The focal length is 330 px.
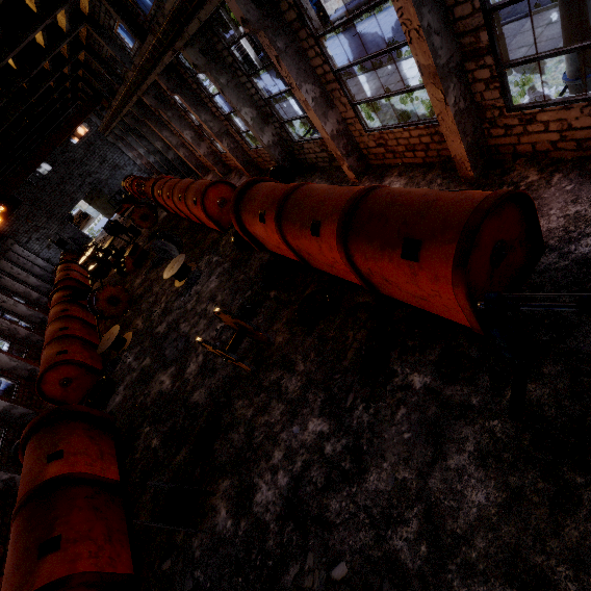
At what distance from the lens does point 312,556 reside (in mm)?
5856

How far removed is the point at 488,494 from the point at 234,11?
1188cm

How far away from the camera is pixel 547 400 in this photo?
5.08m

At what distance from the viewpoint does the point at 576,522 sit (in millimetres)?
4211

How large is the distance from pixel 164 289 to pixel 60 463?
9351mm

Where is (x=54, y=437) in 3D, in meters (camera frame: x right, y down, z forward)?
(-7.57, 4.46, 10.67)

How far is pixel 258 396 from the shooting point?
350 inches

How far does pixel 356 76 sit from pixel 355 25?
11.6 meters

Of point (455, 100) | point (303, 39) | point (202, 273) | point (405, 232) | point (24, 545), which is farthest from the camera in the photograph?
point (202, 273)

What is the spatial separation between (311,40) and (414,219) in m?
6.69

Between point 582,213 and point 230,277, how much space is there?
1139cm

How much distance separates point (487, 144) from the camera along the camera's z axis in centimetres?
816

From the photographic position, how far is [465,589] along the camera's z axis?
14.8 ft

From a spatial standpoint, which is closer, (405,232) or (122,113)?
(405,232)

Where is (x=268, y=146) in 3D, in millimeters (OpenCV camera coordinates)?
(-1155, -6533, 14516)

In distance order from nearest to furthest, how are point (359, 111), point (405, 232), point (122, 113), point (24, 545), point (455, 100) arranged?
point (405, 232) → point (455, 100) → point (24, 545) → point (359, 111) → point (122, 113)

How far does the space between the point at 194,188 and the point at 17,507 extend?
14.0m

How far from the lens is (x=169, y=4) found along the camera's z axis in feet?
33.8

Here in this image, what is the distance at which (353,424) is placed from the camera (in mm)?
6848

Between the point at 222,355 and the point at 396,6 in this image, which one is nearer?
the point at 396,6

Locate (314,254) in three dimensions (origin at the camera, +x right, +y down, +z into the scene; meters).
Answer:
(0.54, -1.15, 9.26)

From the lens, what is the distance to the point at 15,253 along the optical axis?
118 ft

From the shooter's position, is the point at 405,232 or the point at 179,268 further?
the point at 179,268
